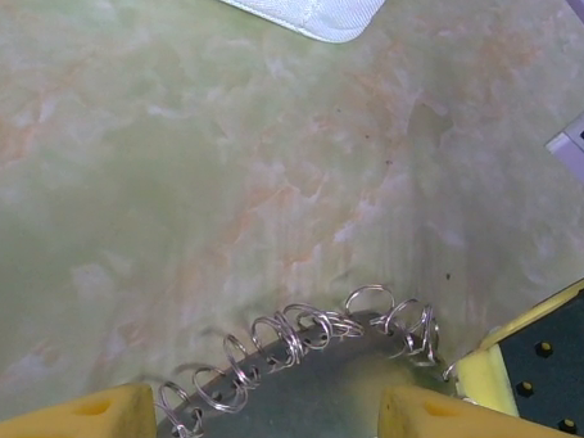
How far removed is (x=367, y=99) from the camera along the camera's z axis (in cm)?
30.9

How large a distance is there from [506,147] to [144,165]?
0.253m

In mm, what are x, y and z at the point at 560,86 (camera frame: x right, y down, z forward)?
(221, -109, 428)

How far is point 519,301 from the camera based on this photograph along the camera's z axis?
11.83 inches

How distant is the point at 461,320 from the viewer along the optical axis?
0.274 meters

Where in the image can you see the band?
(286, 375)

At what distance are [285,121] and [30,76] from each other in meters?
0.126

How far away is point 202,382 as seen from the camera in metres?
0.197

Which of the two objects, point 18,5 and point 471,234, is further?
point 471,234

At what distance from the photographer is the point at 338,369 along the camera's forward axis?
22.7 centimetres

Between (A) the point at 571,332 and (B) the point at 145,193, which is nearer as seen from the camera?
(A) the point at 571,332

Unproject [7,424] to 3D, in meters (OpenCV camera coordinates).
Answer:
(-0.042, 0.031, 0.072)

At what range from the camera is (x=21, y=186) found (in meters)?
0.193

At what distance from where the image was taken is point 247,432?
197mm

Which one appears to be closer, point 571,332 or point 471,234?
point 571,332

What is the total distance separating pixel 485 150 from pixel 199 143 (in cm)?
20.2

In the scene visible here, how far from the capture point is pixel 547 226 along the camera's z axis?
342 mm

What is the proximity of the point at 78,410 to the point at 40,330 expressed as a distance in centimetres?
11.5
